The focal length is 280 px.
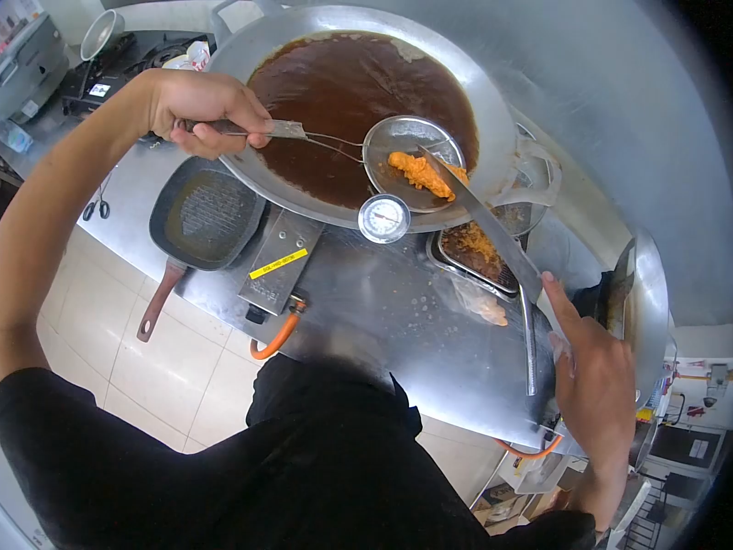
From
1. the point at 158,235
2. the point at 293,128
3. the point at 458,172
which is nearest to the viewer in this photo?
the point at 293,128

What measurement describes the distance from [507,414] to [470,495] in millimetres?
1481

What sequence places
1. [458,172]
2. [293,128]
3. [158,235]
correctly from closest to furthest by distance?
[293,128] → [458,172] → [158,235]

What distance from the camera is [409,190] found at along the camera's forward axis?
0.38 metres

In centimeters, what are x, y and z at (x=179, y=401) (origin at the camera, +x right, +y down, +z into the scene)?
(-102.3, 71.6, 120.4)

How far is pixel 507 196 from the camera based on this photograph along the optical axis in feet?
1.11

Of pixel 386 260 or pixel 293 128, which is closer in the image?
pixel 293 128

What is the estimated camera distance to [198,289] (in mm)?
516

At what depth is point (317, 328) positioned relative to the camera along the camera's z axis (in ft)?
1.91

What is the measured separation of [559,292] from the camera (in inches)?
7.89

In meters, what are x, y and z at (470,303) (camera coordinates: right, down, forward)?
(0.239, 0.063, 0.609)

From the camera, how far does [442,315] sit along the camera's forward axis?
2.072 ft

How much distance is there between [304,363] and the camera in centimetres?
53.1

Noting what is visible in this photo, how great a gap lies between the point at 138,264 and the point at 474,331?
2.651 ft

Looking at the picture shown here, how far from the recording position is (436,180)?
1.150 ft

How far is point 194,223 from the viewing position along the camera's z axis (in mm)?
523

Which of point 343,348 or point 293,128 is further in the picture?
point 343,348

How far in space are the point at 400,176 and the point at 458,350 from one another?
0.44m

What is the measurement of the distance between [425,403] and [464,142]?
54.8 cm

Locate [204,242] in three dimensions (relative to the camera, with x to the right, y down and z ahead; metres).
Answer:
(-0.342, -0.072, 0.525)

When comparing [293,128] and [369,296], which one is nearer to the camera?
[293,128]

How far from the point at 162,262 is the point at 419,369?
61.0 cm

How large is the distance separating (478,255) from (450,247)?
0.224 feet
